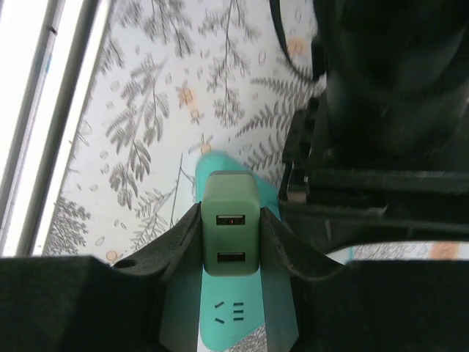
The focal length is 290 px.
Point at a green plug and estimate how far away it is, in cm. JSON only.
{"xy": [230, 209], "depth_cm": 12.4}
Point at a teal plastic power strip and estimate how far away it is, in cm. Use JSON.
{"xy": [227, 296], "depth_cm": 21.3}
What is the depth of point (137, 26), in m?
0.196
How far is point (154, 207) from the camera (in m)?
0.219
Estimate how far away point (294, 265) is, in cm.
7.2
